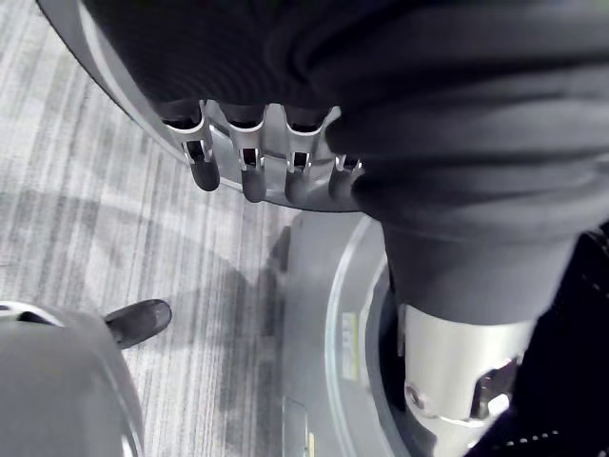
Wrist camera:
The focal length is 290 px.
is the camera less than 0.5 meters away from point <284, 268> no
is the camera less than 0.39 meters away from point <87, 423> yes
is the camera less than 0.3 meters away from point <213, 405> no
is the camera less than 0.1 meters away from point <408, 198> yes
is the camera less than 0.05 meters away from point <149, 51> no
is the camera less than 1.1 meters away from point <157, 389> yes
